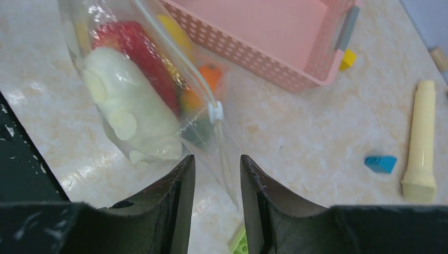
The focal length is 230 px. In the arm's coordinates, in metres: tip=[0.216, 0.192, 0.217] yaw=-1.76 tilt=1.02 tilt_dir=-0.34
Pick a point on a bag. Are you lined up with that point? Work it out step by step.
Bag: pixel (156, 85)
Spot straight below the gripper: (187, 160)
Gap right in the image ≈ -0.045 m
Gap up in the image ≈ 0.068 m
Image right, in the arm's axes = (cos(yaw), sin(yaw)) = (cos(-1.76), sin(-1.76)) = (-0.188, -0.982)
Image up, in the arm's axes = (-sin(yaw), cos(yaw)) = (0.982, -0.188)
Move = gap right × image right + gap up × image up = -0.045 × (-0.188, -0.982) + 0.068 × (0.982, -0.188) = (0.075, 0.031) m
Goal = tip + move = (0.216, 0.192) + (0.075, 0.031) = (0.291, 0.223) m
Distance to move = √(0.075² + 0.031²) = 0.081 m
Lined up (within 0.02 m)? 0.081 ≥ 0.02, so no
